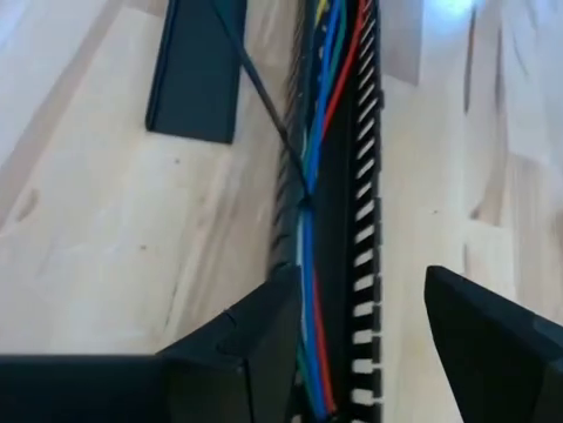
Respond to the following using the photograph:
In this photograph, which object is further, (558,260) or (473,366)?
(558,260)

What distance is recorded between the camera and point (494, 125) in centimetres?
30.4

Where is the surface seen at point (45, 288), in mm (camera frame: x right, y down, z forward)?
(-111, 36, 188)

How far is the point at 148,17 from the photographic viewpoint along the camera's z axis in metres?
0.254

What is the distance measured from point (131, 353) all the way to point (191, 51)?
0.185 metres

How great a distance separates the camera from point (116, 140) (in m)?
0.221

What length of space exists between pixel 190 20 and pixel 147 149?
10.2 centimetres

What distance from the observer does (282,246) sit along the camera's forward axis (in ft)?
0.717

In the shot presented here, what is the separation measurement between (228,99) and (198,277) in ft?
0.378

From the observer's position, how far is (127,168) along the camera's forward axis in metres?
0.217

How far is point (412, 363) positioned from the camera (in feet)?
0.714

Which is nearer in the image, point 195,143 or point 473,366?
point 473,366

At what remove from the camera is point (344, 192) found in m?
0.244

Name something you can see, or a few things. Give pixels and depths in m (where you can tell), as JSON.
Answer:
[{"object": "thin dark ziptie", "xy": [273, 112], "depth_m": 0.249}, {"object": "cables", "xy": [310, 242]}]

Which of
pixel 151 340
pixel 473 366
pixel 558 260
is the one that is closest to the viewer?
pixel 473 366

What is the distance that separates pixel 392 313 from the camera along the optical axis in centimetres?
22.5

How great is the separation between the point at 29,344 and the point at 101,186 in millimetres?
81

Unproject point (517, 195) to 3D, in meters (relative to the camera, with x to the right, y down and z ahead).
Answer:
(0.188, -0.013, 0.284)
